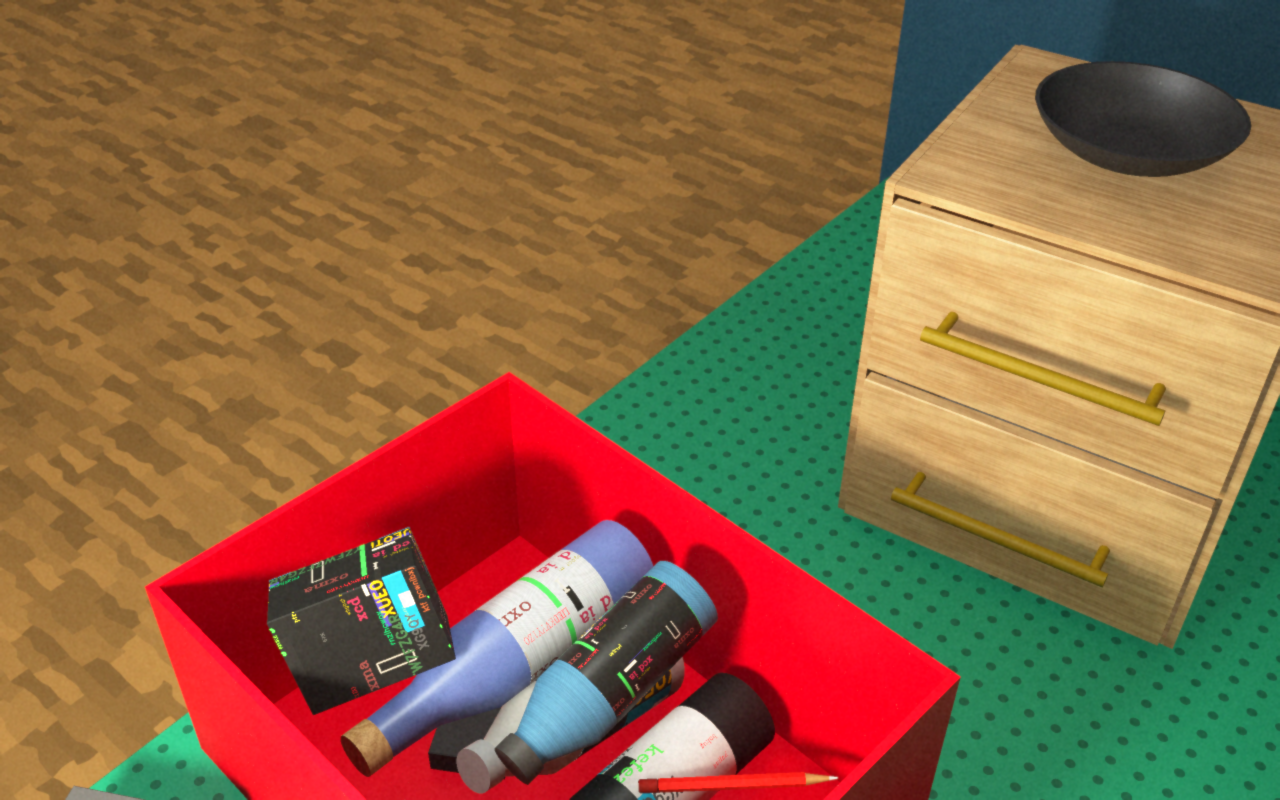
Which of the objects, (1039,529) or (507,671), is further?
(1039,529)

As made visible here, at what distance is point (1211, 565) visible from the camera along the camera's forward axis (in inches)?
42.18

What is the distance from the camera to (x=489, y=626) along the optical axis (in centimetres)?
83.9

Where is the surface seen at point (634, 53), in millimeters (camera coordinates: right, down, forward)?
(-13, -824, 3139)

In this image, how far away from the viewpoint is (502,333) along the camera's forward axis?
2302 mm

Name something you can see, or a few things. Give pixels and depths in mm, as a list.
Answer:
- box (359, 621): 790 mm
- bowl (1141, 117): 975 mm

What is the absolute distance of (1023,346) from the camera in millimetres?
913

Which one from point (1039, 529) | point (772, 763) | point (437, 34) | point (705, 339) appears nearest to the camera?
point (772, 763)

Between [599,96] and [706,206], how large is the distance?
20.13 inches

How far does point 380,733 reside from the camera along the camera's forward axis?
0.796m

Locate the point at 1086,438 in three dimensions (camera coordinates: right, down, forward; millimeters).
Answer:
(314, 27, 927)

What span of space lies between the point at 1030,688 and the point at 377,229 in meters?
1.846

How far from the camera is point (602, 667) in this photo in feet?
2.656

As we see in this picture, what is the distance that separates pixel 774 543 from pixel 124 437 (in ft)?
4.482

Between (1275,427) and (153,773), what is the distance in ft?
3.240

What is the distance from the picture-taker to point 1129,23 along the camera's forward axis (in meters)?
1.260

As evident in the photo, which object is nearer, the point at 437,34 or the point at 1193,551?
the point at 1193,551

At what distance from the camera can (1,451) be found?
2.061 m
